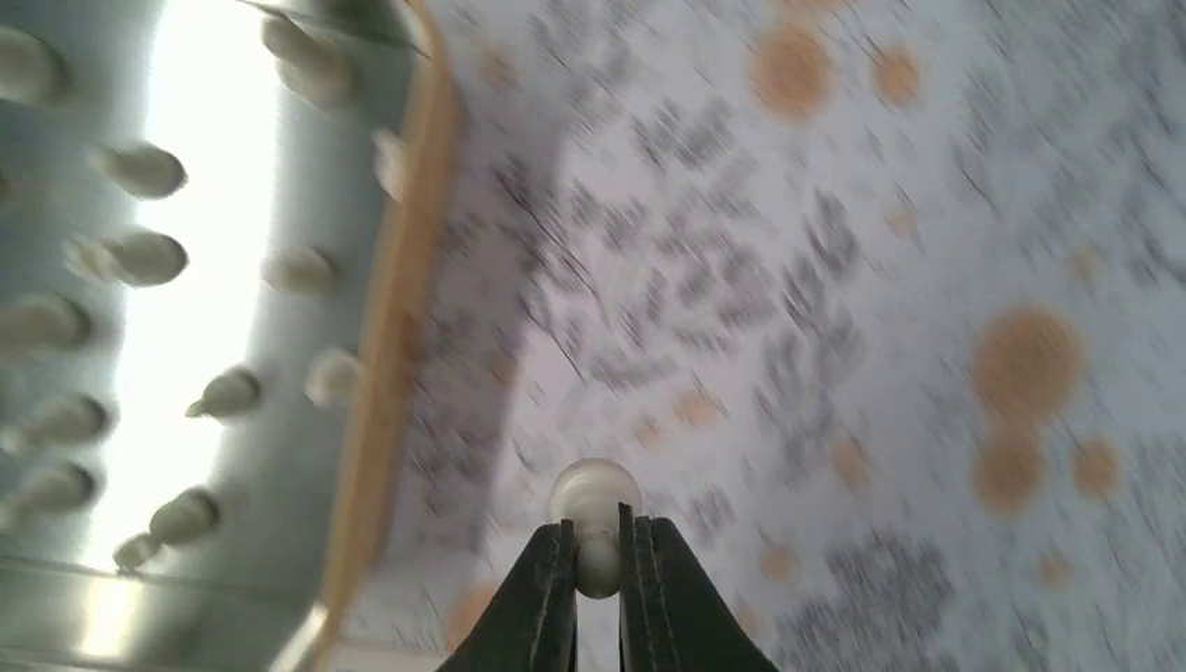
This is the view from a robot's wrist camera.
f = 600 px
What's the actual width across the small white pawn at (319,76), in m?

approx. 0.017 m

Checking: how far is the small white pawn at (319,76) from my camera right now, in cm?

approx. 16.9 cm

